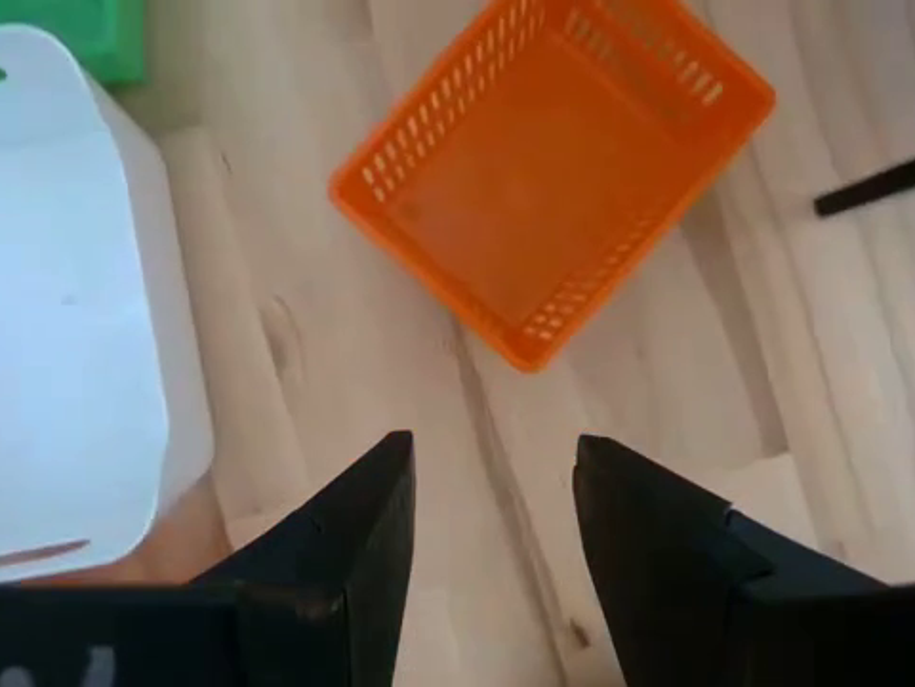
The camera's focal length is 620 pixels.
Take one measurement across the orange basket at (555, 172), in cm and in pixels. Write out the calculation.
Real size ≈ 11.3 cm
Edge pixels: (445, 49), (659, 239)
Size in pixels = √((659 − 445)² + (239 − 49)²) = 286 px
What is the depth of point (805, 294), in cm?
30.4
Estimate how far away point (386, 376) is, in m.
0.30
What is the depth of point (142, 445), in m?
0.30
